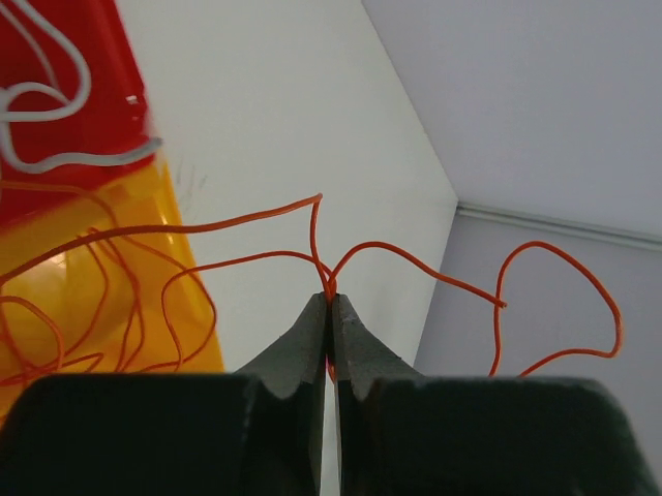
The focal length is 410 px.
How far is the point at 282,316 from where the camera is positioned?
39.8cm

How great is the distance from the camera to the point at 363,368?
79mm

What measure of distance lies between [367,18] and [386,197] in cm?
23.0

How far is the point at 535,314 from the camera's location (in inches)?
37.31

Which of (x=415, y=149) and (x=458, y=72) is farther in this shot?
(x=415, y=149)

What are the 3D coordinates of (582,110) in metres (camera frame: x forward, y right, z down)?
(0.466, 0.290, -0.168)

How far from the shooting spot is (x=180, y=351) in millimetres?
220

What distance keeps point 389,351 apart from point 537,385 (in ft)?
0.194

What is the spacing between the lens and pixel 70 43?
0.147m

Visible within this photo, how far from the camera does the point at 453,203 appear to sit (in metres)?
0.968

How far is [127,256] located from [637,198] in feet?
2.619

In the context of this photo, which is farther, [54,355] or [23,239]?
[54,355]

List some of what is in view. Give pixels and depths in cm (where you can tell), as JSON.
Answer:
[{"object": "white cable", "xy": [47, 103]}, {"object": "thin orange cable", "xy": [386, 246]}, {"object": "yellow bin", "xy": [155, 217], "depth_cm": 19.0}, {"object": "red bin", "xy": [93, 72], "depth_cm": 15.1}]

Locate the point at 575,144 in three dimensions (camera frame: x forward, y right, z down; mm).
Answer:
(555, 335, -153)

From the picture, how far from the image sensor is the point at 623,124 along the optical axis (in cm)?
47.3

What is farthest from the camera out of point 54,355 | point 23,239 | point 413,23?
point 413,23

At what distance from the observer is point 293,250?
38.4 centimetres

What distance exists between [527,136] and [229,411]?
637mm
